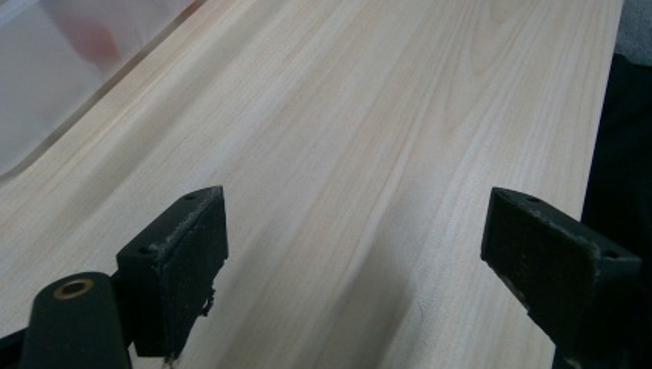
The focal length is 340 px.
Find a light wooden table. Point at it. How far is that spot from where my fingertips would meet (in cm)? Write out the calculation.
Where the fingertips would meet: pixel (354, 206), depth ≈ 11.4 cm
Light wooden table: pixel (346, 116), depth ≈ 15.1 cm
Ahead = object depth − fingertip depth = 15.1 − 11.4 = 3.7 cm
Right of the fingertips ≈ 0.0 cm
Down from the fingertips ≈ -3.8 cm
Total distance = √(ahead² + right² + down²) = √(3.7² + 0.0² + (-3.8)²) = 5.3 cm
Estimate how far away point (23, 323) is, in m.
0.097
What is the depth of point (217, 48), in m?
0.154
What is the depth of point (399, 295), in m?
0.126
